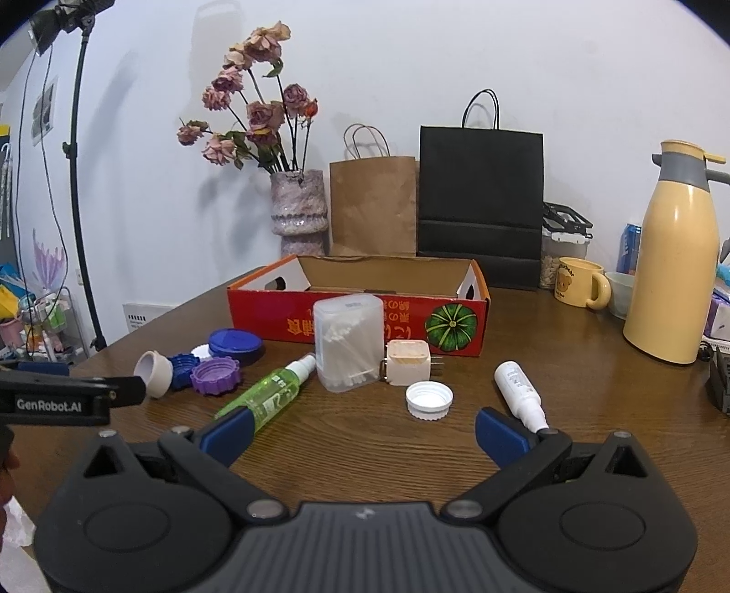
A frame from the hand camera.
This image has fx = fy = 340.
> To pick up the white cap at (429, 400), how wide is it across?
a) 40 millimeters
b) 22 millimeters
a
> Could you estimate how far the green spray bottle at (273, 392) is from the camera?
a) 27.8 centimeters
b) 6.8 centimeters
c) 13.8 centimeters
a
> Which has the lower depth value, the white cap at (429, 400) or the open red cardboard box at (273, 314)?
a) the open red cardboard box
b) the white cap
b
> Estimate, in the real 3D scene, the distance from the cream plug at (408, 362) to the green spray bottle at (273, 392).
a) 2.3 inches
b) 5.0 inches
b
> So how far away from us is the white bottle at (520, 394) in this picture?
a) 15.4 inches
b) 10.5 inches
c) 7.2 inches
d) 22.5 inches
b
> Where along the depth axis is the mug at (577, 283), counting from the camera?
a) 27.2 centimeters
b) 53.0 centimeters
b
